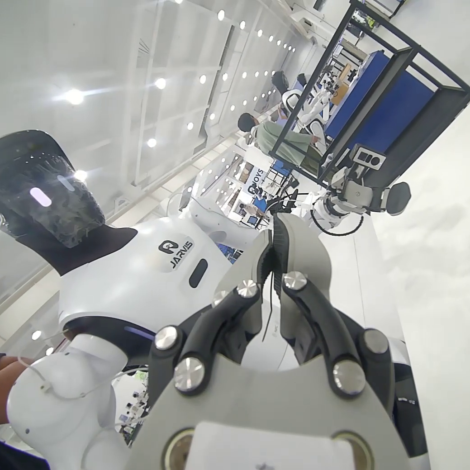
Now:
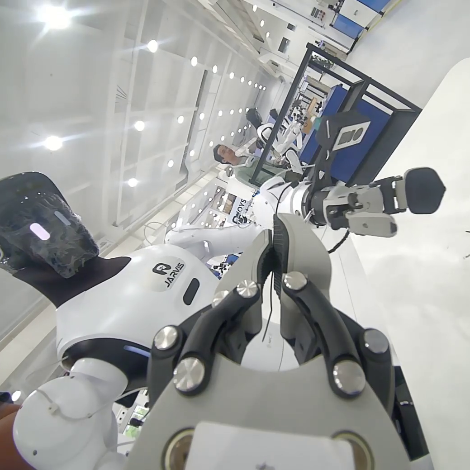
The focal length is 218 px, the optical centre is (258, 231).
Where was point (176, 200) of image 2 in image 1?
[194, 164]
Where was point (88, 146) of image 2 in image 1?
[107, 102]
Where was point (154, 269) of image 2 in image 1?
[161, 247]
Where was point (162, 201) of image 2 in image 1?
[179, 165]
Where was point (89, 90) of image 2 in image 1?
[110, 42]
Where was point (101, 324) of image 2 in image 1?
[102, 301]
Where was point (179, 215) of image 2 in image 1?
[195, 180]
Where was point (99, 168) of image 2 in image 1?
[118, 126]
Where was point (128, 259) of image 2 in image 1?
[135, 232]
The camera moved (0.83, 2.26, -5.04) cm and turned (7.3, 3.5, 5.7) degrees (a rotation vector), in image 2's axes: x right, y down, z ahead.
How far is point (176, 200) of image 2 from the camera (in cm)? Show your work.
Same point in image 1: (194, 164)
Lens distortion: small
Without the rotation = (194, 164) rotated by (-7.3, -3.5, -5.7) degrees = (176, 200)
Shift in x = 176 - 176 = 0 px, too small to triangulate
Depth ~ 645.4 cm
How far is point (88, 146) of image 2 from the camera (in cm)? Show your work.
Same point in image 1: (107, 102)
Lens distortion: too large to triangulate
Depth ~ 353.9 cm
